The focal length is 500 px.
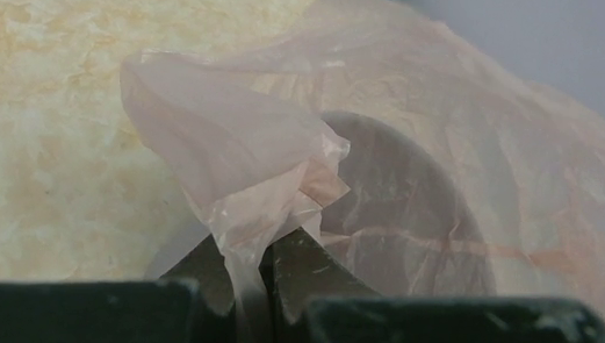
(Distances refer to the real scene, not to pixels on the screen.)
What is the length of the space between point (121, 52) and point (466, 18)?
609 millimetres

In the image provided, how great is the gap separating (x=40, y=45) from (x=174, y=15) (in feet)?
0.623

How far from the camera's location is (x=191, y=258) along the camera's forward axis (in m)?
0.091

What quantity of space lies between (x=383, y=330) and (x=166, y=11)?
2.317ft

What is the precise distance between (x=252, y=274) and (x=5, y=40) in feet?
1.913

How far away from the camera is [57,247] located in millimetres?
501

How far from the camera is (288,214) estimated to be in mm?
110

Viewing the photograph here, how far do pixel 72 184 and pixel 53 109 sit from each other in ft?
0.294

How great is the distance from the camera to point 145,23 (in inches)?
25.38

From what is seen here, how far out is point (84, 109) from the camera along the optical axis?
0.561m

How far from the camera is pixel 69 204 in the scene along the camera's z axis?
1.707ft

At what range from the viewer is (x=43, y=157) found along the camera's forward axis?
0.519m

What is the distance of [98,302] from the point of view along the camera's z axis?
3.3cm

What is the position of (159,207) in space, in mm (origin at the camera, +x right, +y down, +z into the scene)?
(-166, 41, 575)

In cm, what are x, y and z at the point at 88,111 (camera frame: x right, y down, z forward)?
(-25.1, -7.0, 56.4)

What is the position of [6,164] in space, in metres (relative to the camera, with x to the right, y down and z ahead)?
(-0.308, -0.007, 0.496)

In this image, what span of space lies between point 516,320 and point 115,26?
66.9 centimetres

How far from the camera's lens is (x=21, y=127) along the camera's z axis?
51.6 cm
